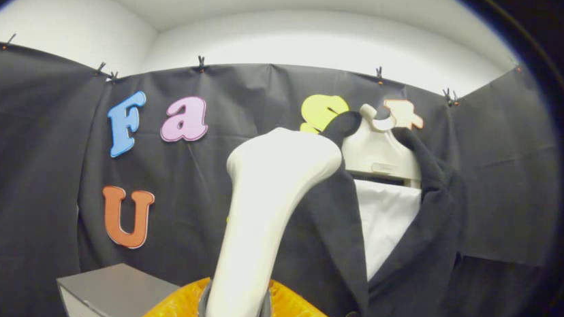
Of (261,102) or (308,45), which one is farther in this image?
(308,45)

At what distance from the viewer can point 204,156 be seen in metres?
0.80

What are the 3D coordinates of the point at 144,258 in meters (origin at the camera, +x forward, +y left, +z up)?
(0.701, 0.571, -0.476)

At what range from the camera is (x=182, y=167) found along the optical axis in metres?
0.79

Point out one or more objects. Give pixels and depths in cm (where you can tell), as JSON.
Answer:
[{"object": "black cloth wall", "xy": [6, 215]}, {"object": "grey box", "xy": [112, 296], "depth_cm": 33.0}, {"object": "white shirt", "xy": [385, 222], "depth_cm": 27.5}, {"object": "black jacket", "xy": [327, 241], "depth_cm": 25.4}, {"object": "white garment steamer", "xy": [259, 228], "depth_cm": 11.9}, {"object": "white hanger form", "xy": [378, 150]}]

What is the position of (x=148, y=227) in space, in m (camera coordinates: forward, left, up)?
(0.737, 0.545, -0.316)

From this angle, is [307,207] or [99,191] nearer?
[307,207]

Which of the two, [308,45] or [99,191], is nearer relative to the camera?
[99,191]

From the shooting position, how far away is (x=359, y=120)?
0.36 metres

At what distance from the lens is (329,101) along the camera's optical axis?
0.81 meters

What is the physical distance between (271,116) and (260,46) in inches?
34.94

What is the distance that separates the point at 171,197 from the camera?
764 mm

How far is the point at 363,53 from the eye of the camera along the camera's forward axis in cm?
102.6

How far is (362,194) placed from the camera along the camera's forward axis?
0.950ft

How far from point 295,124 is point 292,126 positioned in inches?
0.63

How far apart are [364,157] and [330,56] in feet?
3.32

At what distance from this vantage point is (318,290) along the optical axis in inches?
9.12

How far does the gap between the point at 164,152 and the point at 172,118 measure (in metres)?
0.18
